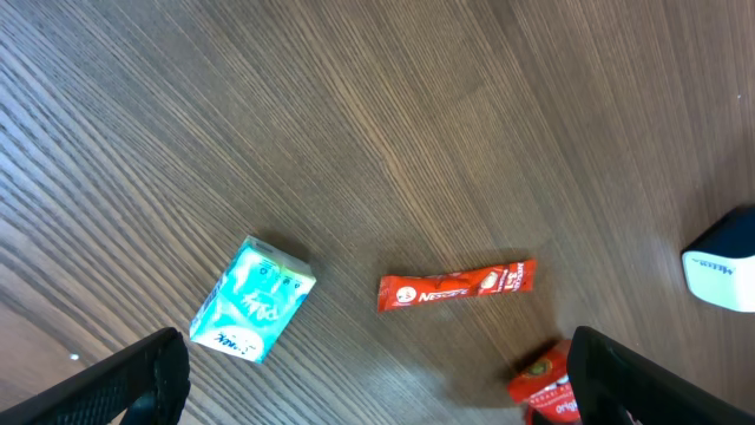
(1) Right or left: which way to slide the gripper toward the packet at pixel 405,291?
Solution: Right.
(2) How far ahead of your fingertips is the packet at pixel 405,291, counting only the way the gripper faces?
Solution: 0.170 metres.
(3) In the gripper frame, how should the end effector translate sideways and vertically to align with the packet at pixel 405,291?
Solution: 0.021 metres to the right, 0.113 metres down.
